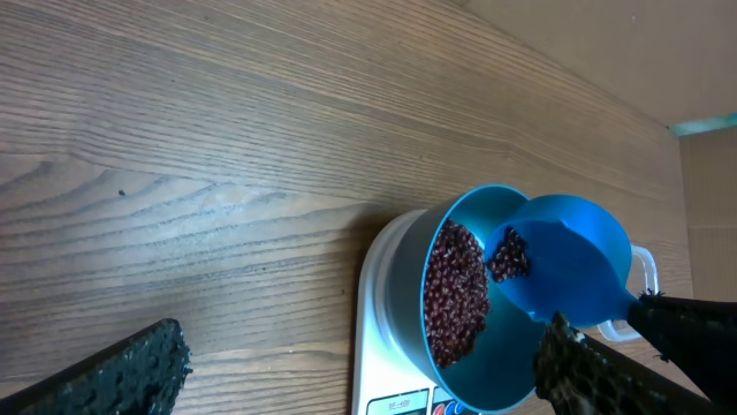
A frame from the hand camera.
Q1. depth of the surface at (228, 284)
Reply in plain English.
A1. I'd say 26.7 cm.

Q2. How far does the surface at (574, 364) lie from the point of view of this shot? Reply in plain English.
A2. About 8.5 cm.

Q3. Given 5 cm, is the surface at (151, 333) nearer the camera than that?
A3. No.

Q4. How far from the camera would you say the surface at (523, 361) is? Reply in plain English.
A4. Roughly 31.5 cm from the viewpoint.

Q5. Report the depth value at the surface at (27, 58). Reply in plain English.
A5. Its depth is about 21.6 cm.

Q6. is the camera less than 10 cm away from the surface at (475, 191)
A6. No.

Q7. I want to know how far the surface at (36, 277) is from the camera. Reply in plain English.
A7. Around 20.9 cm.

